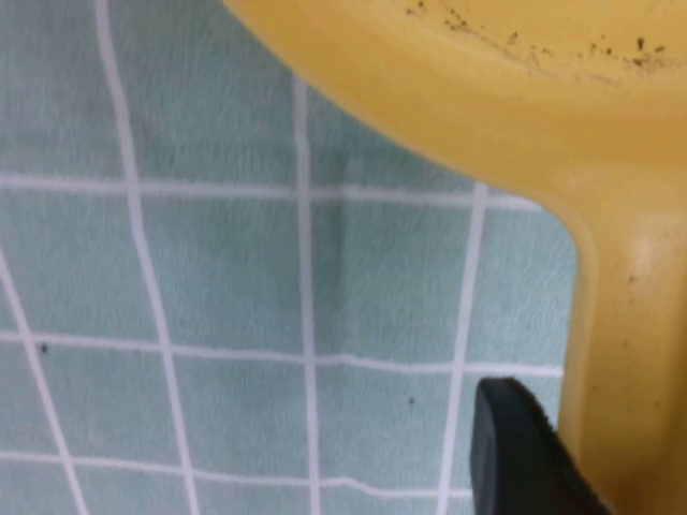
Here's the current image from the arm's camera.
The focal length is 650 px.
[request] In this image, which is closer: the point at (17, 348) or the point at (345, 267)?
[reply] the point at (345, 267)
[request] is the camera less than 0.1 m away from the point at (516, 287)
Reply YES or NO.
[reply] NO
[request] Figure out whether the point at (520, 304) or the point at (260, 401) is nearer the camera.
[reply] the point at (520, 304)
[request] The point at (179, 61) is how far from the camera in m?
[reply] 0.16 m
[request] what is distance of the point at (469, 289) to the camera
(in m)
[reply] 0.19 m
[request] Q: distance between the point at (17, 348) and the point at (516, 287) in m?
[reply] 0.17 m
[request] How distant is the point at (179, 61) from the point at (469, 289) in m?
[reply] 0.10 m
